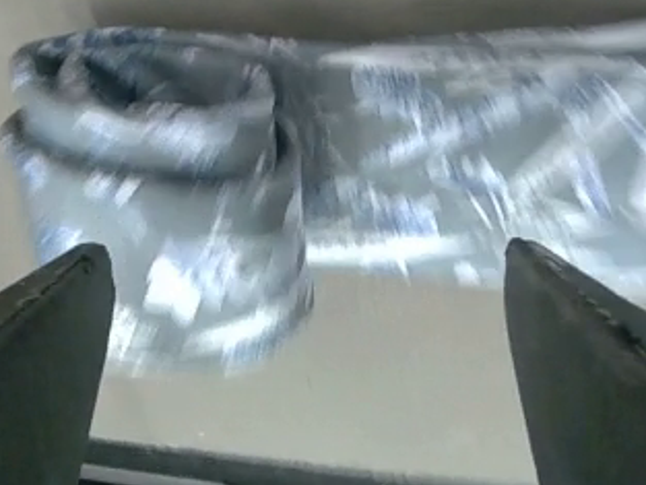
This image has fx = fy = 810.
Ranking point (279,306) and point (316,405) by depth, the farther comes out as point (316,405).
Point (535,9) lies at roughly 0.16 metres from the camera.
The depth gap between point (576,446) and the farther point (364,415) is 0.14 metres.
